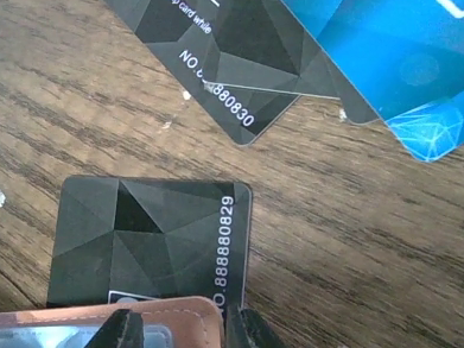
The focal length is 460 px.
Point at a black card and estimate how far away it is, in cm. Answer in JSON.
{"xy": [144, 241], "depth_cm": 11.3}
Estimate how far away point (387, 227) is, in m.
0.089
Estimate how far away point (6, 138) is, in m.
0.141
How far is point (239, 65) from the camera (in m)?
0.107
